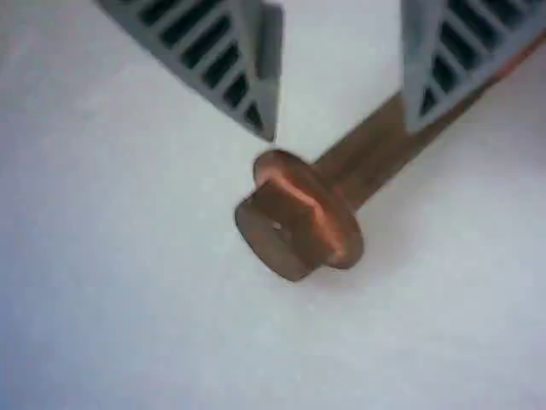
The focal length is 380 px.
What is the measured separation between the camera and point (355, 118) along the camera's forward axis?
0.149 metres

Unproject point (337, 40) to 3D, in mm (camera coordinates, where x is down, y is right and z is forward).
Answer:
(-59, 23, 138)

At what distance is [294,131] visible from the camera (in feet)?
0.496

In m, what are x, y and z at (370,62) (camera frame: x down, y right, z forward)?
(-0.052, 0.036, 0.141)

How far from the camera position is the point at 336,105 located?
5.81 inches

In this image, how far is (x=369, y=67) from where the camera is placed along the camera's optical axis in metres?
0.142

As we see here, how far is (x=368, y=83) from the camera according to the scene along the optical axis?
0.144 meters

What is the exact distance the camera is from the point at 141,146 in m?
0.152

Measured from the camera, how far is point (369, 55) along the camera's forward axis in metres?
0.140

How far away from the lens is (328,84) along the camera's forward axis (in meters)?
0.144

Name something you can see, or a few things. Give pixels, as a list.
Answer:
- white sheet [103,298]
- copper bolt [298,225]
